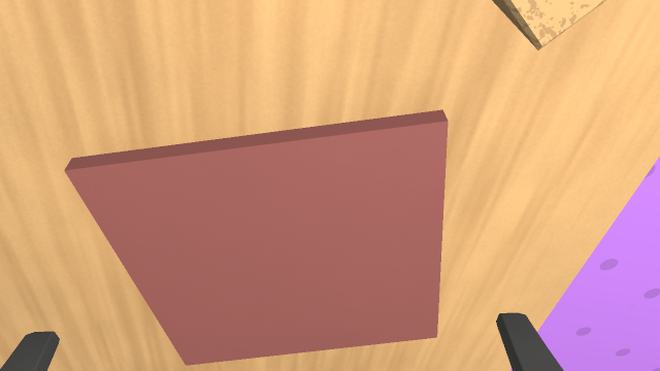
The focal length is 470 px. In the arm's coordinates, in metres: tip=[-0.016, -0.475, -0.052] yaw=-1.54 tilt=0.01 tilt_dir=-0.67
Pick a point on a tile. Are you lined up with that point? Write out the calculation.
Tile: pixel (281, 235)
Going straight down, the gripper lands at: (283, 234)
Gap right in the picture ≈ -0.001 m
Gap up in the picture ≈ 0.000 m
Picture right, in the arm's axes = (cos(yaw), sin(yaw)) = (cos(-1.54), sin(-1.54)) = (0.031, -1.000)
Picture up, in the arm's axes = (-sin(yaw), cos(yaw)) = (1.000, 0.031)
Move = gap right × picture right + gap up × picture up = -0.001 × (0.031, -1.000) + 0.000 × (1.000, 0.031) = (0.000, 0.001) m
Goal = tip + move = (-0.016, -0.475) + (0.000, 0.001) = (-0.016, -0.474) m
Length of the move = √(0.000² + 0.001²) = 0.001 m
Lined up (within 0.02 m)? 0.001 < 0.02, so yes
